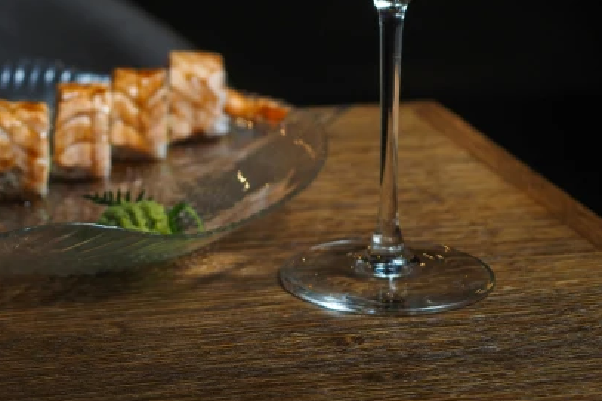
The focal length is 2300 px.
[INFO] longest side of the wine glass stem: 105 millimetres
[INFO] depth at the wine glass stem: 886 millimetres
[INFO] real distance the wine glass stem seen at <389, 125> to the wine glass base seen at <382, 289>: 62 millimetres
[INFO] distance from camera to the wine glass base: 871 millimetres
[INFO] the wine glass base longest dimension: 82 millimetres
